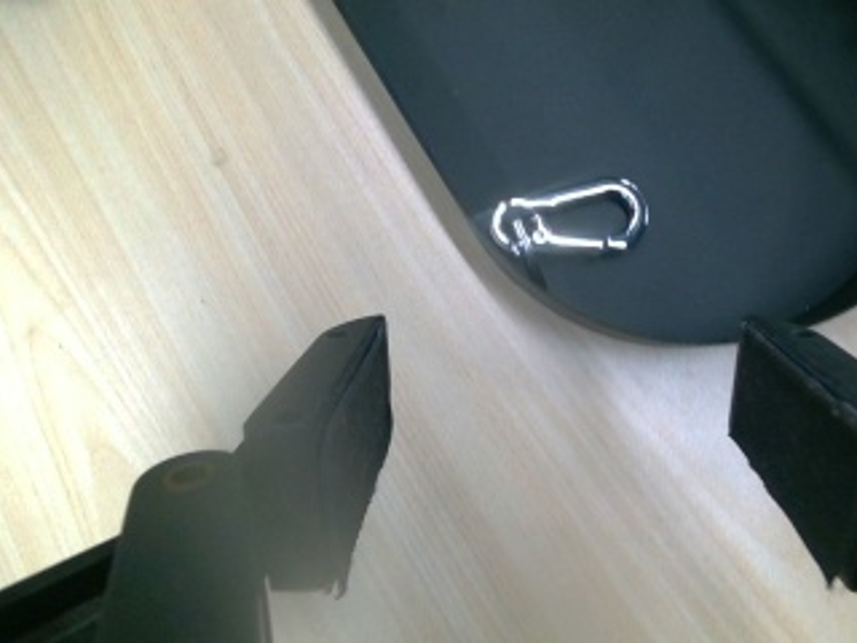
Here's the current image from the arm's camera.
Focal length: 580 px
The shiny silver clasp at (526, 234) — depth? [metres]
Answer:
0.183 m.
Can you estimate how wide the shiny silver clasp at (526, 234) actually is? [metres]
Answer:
0.020 m.
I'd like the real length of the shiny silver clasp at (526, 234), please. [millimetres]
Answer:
49 mm.
